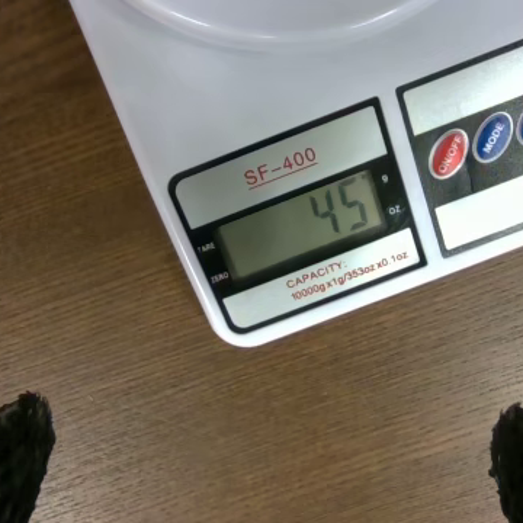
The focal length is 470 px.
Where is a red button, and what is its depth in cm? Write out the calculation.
Location: (449, 150)
Endpoints: (437, 177), (461, 129)
Span in the image = sqrt((461 - 437)^2 + (177 - 129)^2) = 54 px
Actual span: about 1.6 cm
Depth = focal length * actual span / span in the image = 470 * 1.6 / 54 = 13.9 cm
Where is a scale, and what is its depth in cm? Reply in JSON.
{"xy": [375, 138], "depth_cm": 14.5}
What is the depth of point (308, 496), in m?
0.186
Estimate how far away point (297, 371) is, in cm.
17.8
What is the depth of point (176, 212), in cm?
14.7
